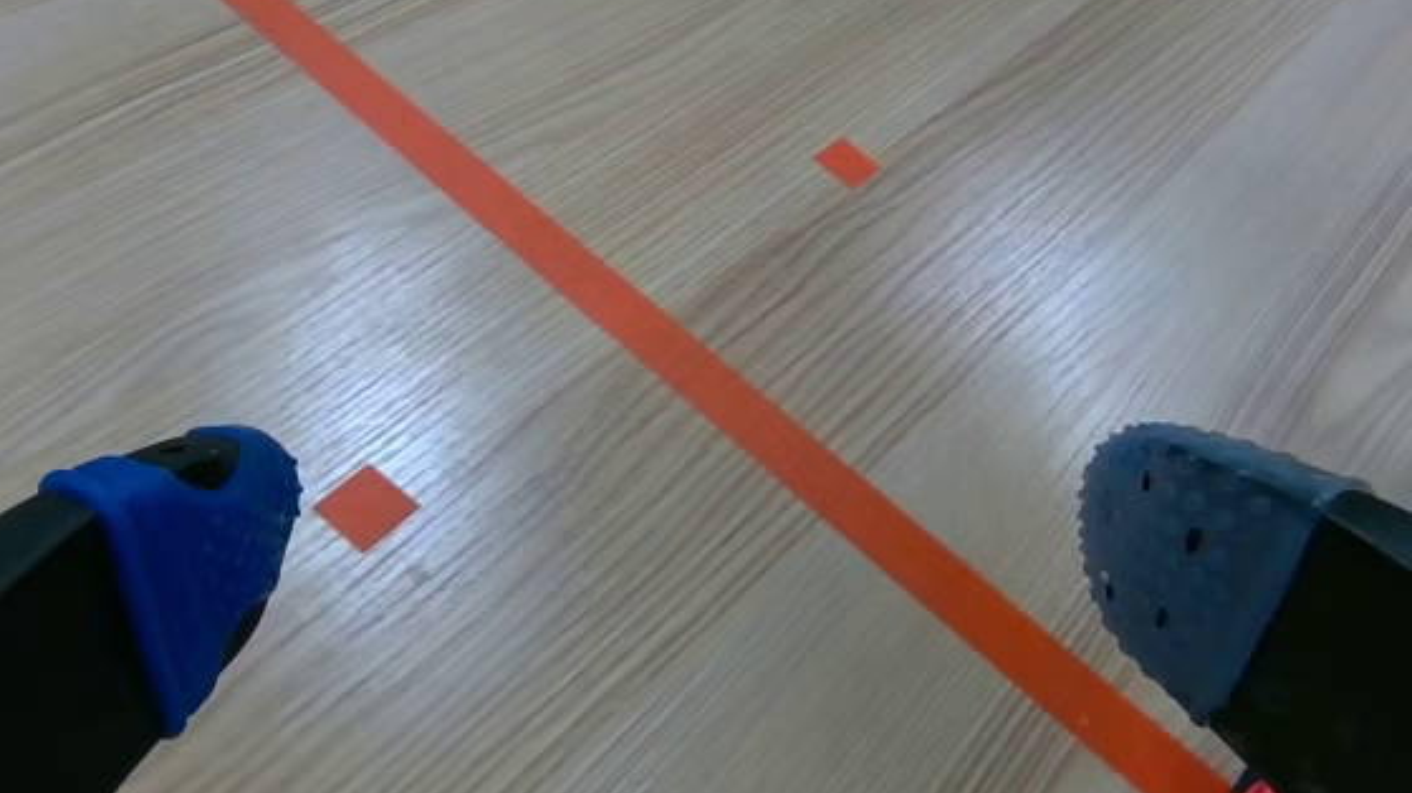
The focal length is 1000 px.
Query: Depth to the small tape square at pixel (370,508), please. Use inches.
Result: 10.3
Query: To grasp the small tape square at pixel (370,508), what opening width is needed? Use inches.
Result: 0.8
